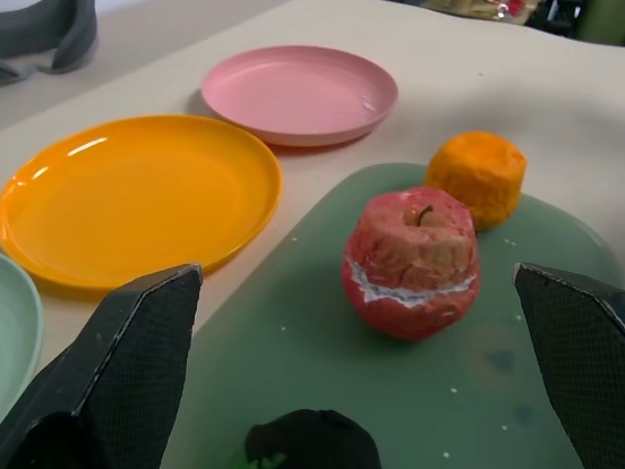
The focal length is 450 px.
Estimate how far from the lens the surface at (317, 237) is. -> 30.8 cm
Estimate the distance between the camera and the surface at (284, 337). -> 24.8 cm
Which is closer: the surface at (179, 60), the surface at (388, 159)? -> The surface at (388, 159)
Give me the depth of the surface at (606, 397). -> 6.9 cm
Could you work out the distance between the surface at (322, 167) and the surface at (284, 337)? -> 17.1 cm
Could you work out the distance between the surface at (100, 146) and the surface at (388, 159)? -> 24.1 cm
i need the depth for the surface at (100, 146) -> 36.7 cm
